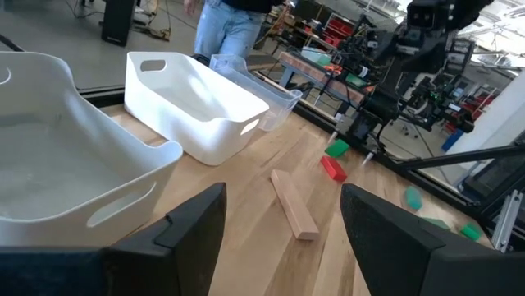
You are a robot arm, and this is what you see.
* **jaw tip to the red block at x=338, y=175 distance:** 419 millimeters
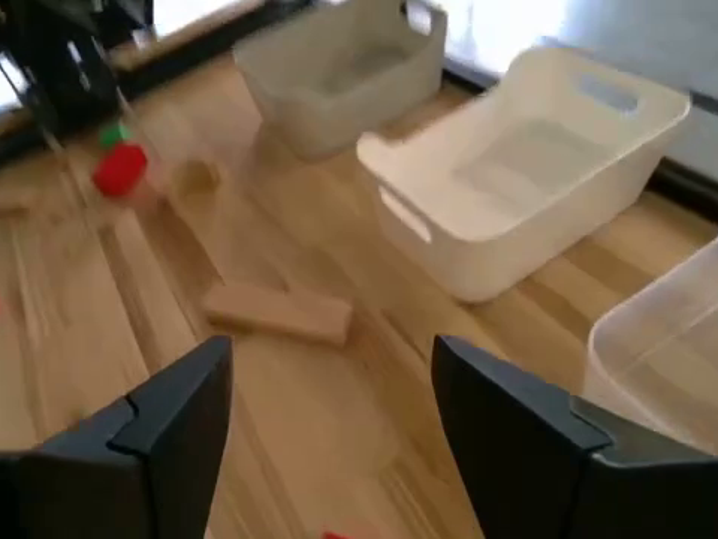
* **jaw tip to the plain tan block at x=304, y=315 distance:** 266 millimeters
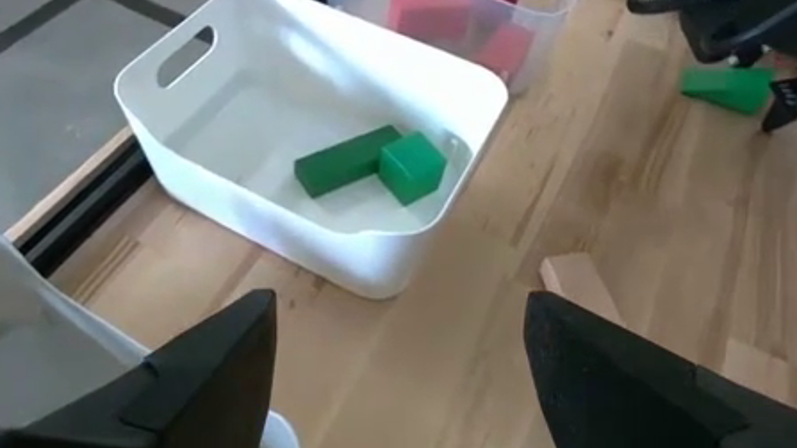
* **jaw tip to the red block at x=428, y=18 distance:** 366 millimeters
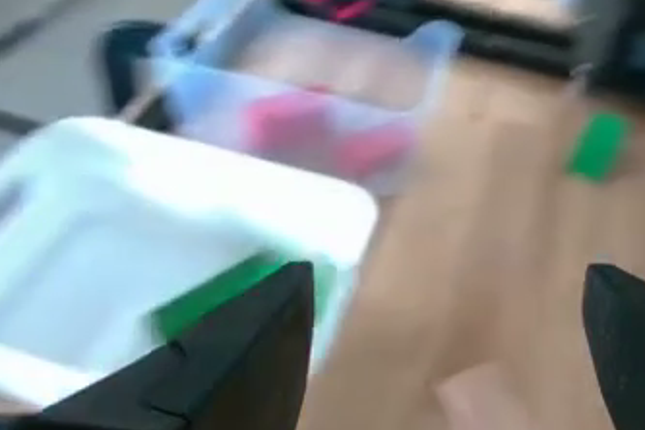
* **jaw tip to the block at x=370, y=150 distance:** 325 millimeters
